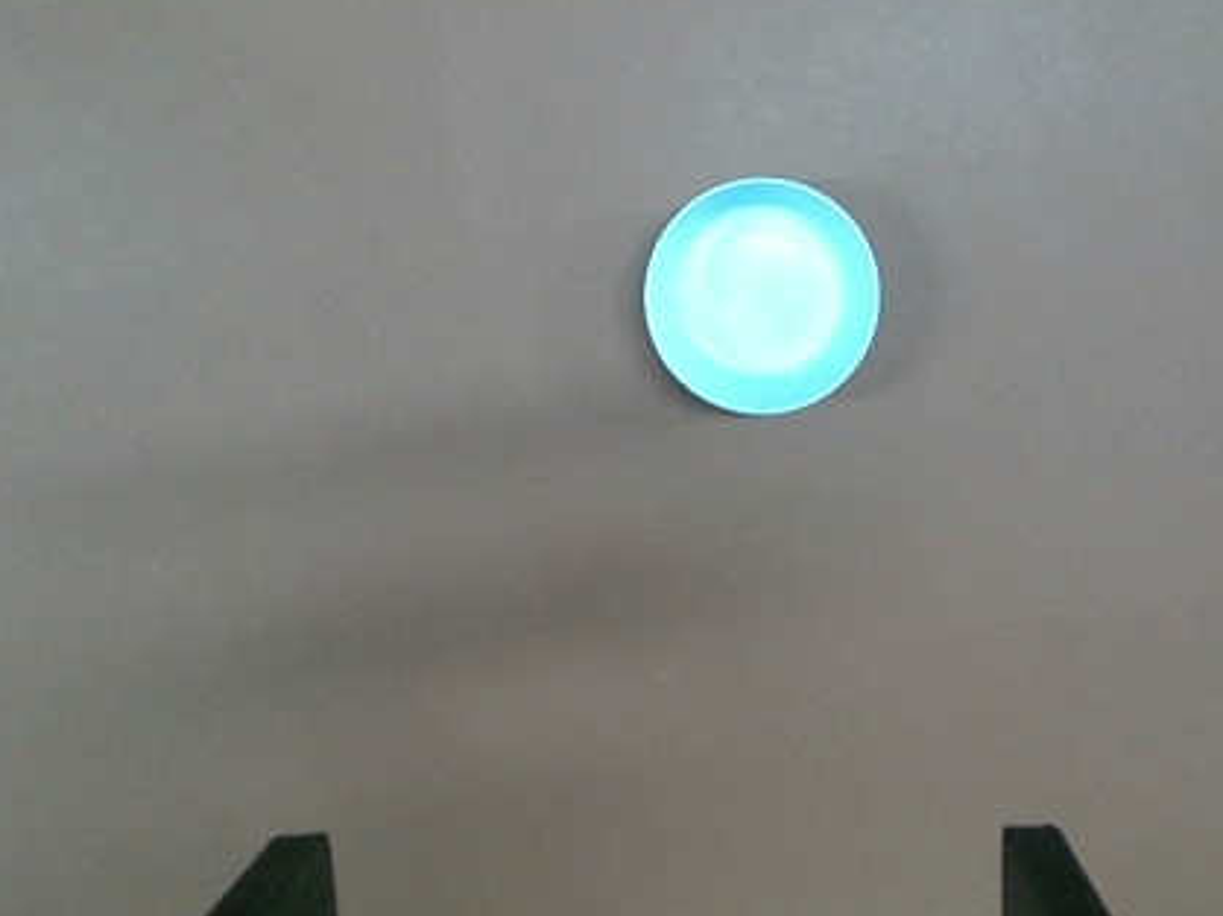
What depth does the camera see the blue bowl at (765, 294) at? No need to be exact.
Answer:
It's about 61 cm away.
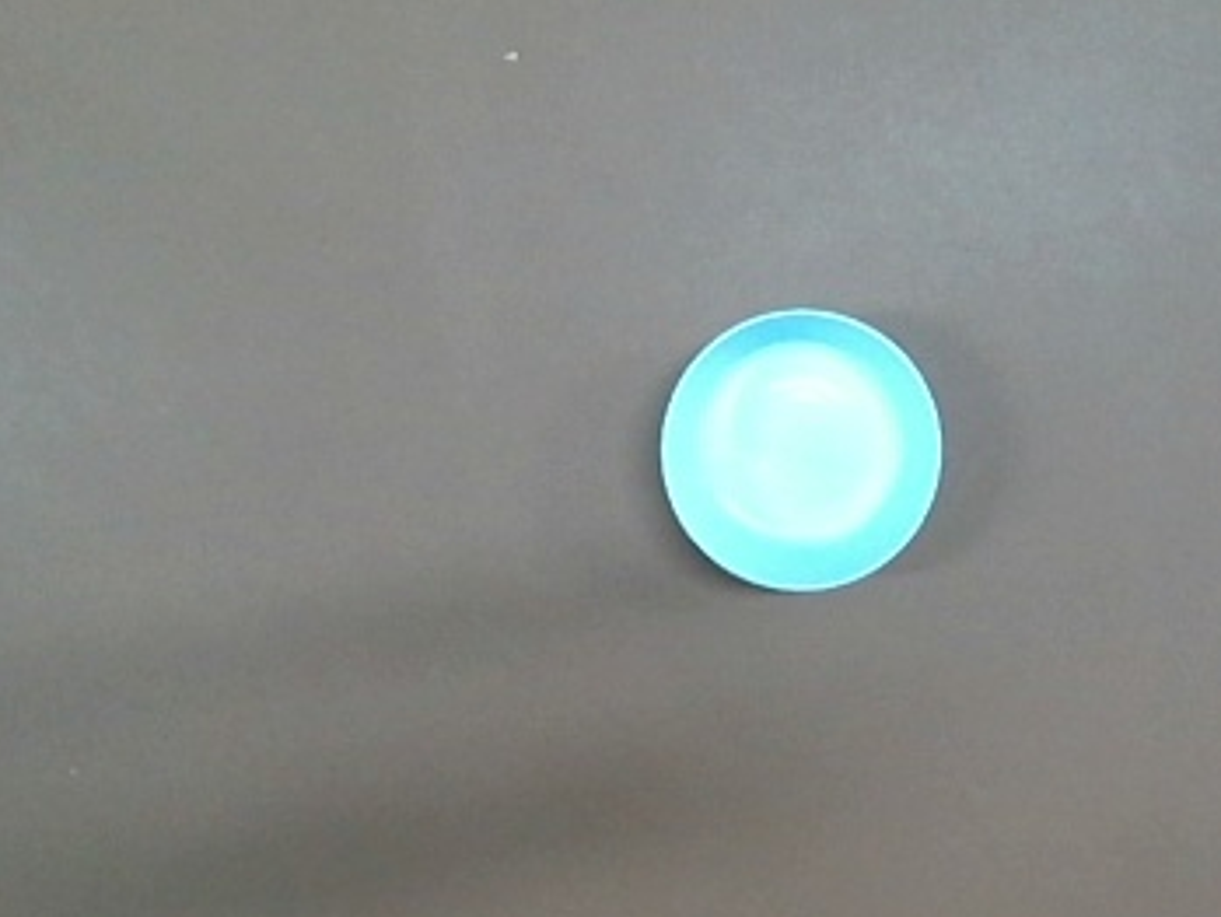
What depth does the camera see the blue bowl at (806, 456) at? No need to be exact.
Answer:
It's about 61 cm away.
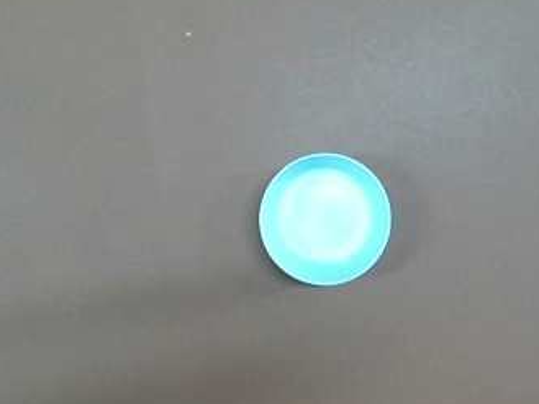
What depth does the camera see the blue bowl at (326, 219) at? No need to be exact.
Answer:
It's about 61 cm away.
